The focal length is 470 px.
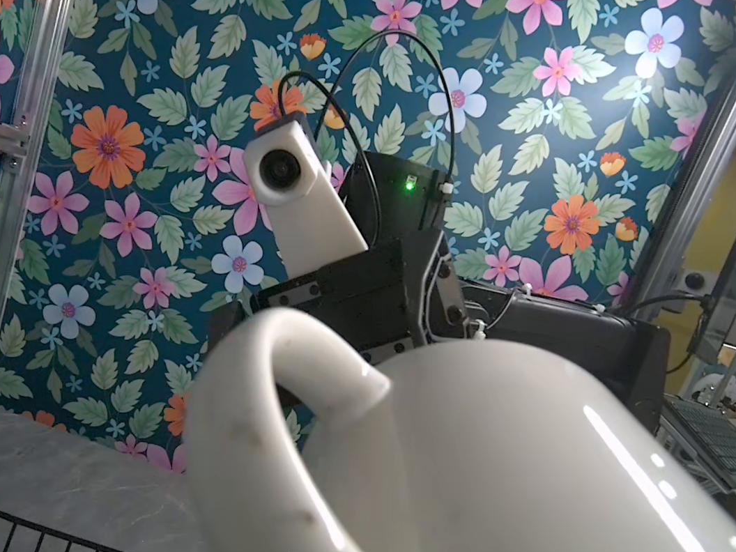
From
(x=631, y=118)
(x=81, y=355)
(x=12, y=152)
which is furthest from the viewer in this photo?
(x=631, y=118)

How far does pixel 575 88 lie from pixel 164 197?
675mm

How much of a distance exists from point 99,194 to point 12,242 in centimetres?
15.8

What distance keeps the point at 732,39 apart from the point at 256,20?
2.402 ft

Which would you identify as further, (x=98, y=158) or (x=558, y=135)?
(x=558, y=135)

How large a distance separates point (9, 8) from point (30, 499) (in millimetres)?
628

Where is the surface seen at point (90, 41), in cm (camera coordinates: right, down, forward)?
(-43.7, -34.2, 70.8)

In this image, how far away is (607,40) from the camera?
0.811 m

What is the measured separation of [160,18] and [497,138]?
21.97 inches

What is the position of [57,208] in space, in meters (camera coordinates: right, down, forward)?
(-0.514, -0.105, 0.718)

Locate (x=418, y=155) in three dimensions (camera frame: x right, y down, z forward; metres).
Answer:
(0.073, -0.178, 0.795)

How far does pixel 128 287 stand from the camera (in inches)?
29.17

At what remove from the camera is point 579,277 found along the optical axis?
2.801 ft

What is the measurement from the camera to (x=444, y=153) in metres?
0.800

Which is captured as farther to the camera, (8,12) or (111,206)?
(111,206)

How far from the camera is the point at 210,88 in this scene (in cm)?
73.6

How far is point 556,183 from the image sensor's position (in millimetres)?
830

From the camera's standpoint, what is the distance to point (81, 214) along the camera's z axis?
724 millimetres

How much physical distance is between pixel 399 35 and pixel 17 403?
857 mm

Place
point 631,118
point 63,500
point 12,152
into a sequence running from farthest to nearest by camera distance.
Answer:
1. point 631,118
2. point 12,152
3. point 63,500

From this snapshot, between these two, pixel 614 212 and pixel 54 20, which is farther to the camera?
pixel 614 212

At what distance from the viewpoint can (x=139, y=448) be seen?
29.89 inches

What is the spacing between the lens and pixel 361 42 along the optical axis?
2.500ft
